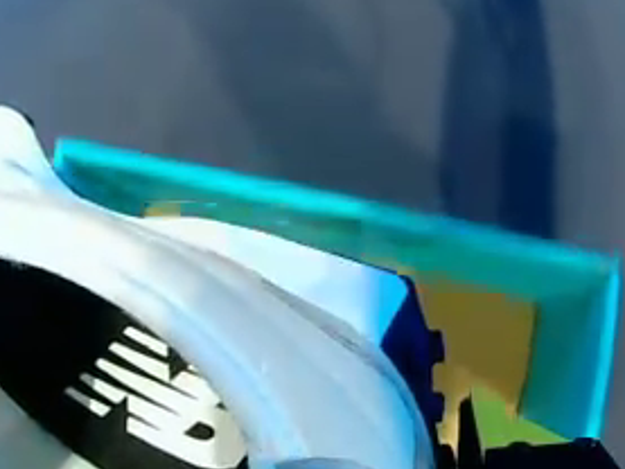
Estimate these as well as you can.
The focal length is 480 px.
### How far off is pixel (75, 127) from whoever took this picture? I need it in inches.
18.7

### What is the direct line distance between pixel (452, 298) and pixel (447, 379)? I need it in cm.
6.7

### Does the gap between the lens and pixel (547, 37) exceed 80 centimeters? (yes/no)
No.

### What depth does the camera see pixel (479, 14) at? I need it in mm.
424

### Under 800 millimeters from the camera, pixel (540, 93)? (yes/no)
Yes.

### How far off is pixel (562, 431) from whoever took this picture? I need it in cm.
24.3

